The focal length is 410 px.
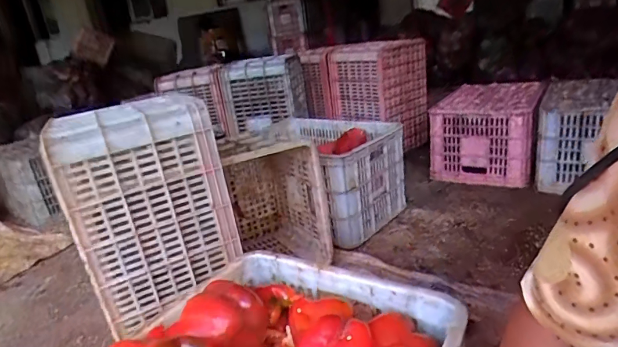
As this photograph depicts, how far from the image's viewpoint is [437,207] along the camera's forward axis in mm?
1367

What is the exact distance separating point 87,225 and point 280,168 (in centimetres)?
59.5

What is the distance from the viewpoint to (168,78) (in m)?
1.723

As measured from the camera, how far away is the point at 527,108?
4.374 feet

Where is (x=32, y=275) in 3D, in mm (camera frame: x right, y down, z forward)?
(-888, 330, 1304)

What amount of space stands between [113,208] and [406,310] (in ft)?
1.793

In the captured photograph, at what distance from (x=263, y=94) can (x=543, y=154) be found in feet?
3.372

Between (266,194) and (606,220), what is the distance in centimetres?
106.6

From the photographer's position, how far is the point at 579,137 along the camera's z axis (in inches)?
49.59

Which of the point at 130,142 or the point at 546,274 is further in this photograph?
the point at 130,142

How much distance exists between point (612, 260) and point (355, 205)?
938 millimetres

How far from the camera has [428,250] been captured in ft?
3.709

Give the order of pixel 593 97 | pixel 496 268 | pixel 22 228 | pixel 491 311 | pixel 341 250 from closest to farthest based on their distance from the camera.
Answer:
1. pixel 491 311
2. pixel 496 268
3. pixel 341 250
4. pixel 593 97
5. pixel 22 228

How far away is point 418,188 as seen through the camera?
1.484 metres

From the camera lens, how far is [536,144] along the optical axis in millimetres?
1330

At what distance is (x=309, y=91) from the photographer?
6.120ft

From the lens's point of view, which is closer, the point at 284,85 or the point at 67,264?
the point at 67,264

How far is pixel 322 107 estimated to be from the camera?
2.011 metres

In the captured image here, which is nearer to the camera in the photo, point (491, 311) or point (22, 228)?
point (491, 311)

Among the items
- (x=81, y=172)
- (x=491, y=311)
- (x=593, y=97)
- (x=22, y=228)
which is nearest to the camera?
(x=81, y=172)

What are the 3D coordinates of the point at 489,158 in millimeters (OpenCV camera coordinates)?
(637, -54, 1427)

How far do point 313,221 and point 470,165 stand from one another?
721 mm

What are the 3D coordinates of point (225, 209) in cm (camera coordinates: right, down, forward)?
(-17.5, 7.5, 84.7)
